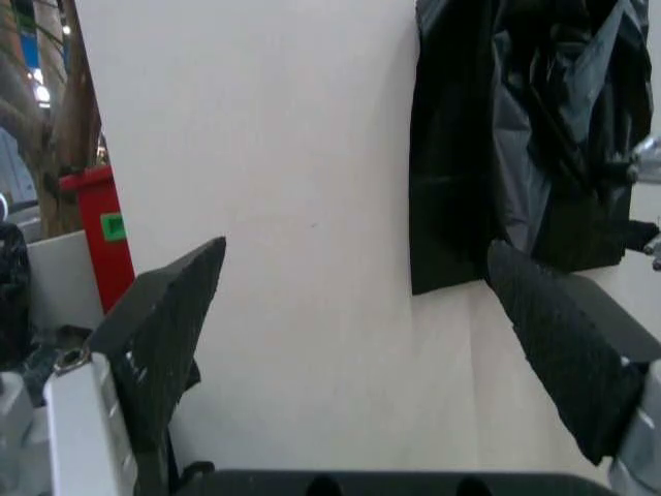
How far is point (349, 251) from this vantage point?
482mm

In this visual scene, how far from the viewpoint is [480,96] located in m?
0.408

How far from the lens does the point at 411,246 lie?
456mm

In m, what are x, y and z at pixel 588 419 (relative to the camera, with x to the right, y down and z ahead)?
(0.067, 0.032, 0.084)

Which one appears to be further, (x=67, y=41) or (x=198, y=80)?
(x=67, y=41)

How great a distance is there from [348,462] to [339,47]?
1.571 feet

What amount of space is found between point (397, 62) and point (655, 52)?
33.8 centimetres

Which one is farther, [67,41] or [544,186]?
[67,41]

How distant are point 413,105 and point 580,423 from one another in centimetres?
37.1

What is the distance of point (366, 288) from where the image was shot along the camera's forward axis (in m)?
0.494

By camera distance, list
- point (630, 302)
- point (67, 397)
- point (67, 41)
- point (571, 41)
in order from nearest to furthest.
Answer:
point (67, 397), point (571, 41), point (630, 302), point (67, 41)

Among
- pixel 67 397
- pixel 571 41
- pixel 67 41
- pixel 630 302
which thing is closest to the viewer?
pixel 67 397

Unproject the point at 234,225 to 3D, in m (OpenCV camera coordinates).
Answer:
(-0.128, -0.027, 0.473)

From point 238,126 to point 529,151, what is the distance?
1.191 feet

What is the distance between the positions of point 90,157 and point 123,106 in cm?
48.7

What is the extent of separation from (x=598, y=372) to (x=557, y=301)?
0.018 metres

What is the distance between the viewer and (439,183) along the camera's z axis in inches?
17.11

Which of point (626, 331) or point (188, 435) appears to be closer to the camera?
point (626, 331)

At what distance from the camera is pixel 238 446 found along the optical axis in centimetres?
55.3

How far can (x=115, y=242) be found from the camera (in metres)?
0.637

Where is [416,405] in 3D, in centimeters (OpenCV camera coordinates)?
(14.6, 18.5, 53.6)

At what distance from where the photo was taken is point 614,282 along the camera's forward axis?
49.4 centimetres

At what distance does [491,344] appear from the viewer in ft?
1.686
